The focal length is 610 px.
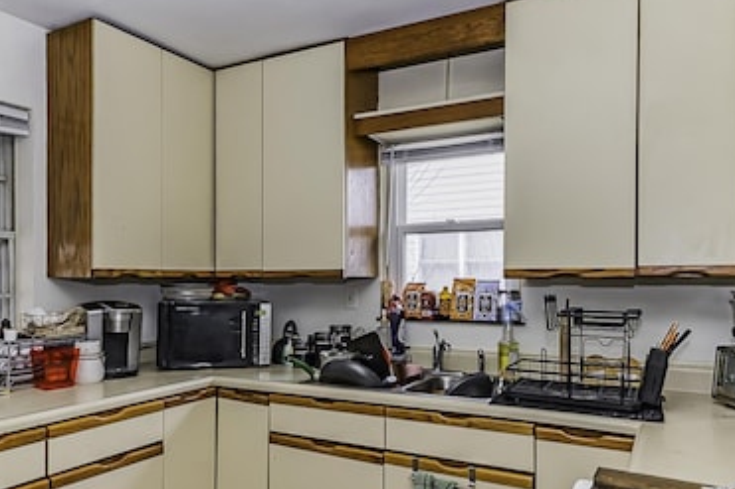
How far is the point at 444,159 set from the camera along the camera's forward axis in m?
2.94

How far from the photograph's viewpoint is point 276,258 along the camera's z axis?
9.64 feet

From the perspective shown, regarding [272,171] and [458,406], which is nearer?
[458,406]

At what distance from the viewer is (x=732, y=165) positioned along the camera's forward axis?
2.00 metres

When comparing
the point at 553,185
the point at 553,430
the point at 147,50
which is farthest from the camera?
the point at 147,50

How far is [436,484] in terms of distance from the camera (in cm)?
206

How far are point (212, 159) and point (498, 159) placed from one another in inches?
56.8

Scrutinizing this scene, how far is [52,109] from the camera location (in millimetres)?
2671

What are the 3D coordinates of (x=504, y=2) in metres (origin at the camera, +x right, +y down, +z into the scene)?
(0.54, -0.95, 2.45)

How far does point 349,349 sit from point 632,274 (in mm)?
1257

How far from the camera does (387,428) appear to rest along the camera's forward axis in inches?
86.5

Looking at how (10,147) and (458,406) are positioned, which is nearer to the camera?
(458,406)

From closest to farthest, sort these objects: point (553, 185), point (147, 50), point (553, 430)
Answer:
point (553, 430) → point (553, 185) → point (147, 50)

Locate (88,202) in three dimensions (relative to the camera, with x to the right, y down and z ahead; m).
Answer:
(-1.17, -0.17, 2.55)

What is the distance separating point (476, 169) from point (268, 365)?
4.48ft

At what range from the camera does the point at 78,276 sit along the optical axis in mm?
2580

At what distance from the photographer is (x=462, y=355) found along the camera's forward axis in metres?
2.73

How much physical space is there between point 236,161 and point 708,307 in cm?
221

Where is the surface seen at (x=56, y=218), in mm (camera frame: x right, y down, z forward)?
(-1351, -107, 2632)

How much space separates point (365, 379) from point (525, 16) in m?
1.53

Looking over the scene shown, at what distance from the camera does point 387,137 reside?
9.32ft

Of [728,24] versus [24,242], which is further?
[24,242]

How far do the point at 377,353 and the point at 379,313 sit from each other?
0.48 meters
